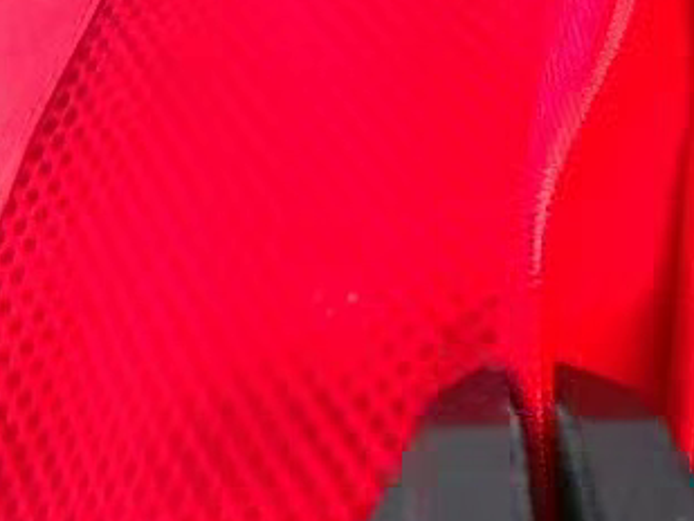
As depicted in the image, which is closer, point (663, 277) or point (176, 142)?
point (663, 277)

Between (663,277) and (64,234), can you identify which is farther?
(64,234)

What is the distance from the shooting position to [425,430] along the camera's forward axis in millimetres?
74

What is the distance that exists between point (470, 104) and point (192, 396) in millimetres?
55

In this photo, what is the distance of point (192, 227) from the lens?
13.3 cm

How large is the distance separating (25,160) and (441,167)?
7.2 cm

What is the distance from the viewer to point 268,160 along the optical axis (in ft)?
0.439

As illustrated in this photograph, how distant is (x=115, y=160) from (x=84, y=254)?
0.053ft

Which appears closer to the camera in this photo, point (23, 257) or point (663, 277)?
point (663, 277)

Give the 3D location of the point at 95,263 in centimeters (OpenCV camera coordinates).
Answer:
(-3.7, 0.1, 13.7)

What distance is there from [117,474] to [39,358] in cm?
2.3

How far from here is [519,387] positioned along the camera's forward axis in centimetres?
8.5

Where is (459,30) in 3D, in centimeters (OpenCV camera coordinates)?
(1.7, -3.3, 13.0)

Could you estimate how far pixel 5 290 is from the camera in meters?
0.141

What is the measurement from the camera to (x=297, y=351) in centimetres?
11.7

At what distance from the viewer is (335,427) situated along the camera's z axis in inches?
4.35

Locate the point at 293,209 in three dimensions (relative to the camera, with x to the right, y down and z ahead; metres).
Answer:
(-0.007, -0.007, 0.128)

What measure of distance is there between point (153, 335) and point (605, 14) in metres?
0.075

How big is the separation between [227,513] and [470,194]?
2.04 inches

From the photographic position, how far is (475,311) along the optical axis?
0.356 feet

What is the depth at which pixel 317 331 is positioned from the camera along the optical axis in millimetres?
117
